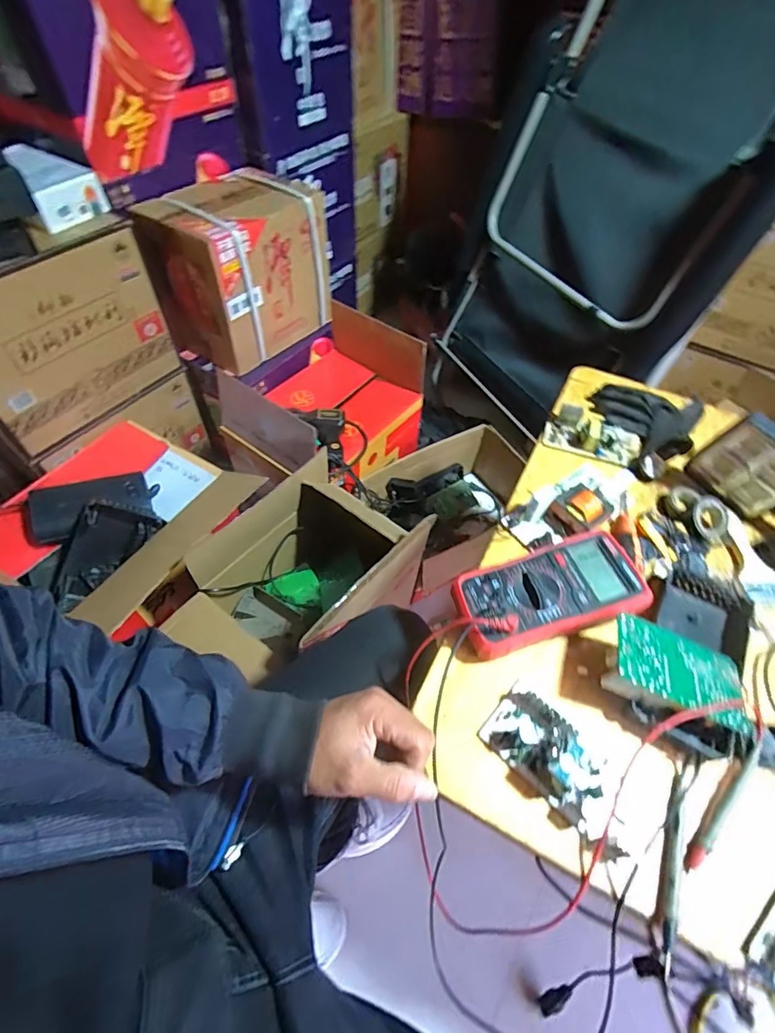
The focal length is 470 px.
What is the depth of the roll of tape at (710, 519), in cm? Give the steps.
Edges: (709, 495), (709, 543)
Actual size ≈ 5.6 cm
Size in pixels = 543 - 495 = 48 px
Depth = focal length · actual size / size in pixels = 470 · 5.6 / 48 = 54.8 cm
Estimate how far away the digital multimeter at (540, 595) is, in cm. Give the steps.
Edges: (460, 616), (633, 562)
Actual size ≈ 18.5 cm
Size in pixels = √((633 - 460)² + (616 - 562)²) = 181 px
Depth = focal length · actual size / size in pixels = 470 · 18.5 / 181 = 48.0 cm
